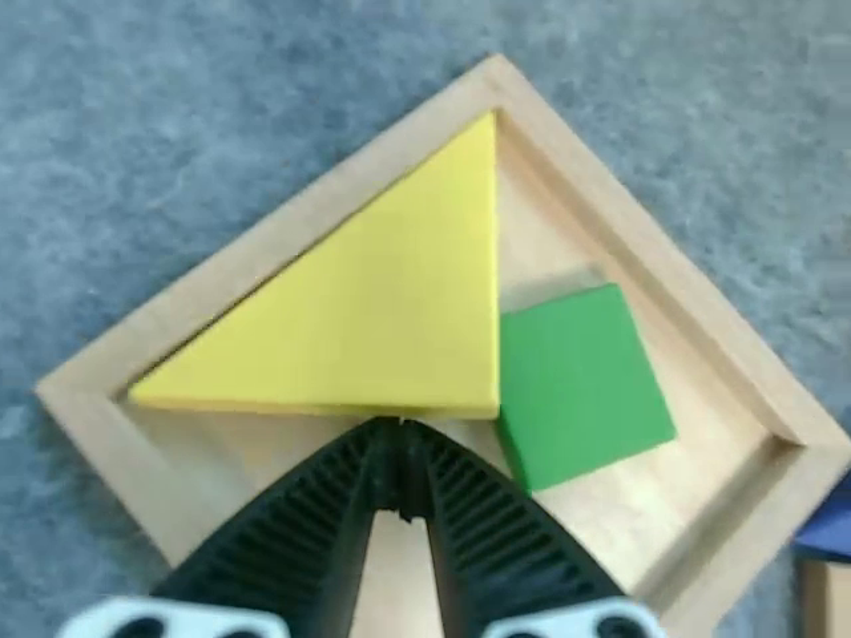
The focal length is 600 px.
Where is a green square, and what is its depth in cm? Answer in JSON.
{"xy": [583, 402], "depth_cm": 12.1}
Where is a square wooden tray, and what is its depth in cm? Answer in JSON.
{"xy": [684, 519], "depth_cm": 13.1}
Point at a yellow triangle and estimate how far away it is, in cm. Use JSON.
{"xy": [376, 324], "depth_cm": 11.4}
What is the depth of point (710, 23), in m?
0.161
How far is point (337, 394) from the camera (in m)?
0.109
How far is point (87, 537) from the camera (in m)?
0.112
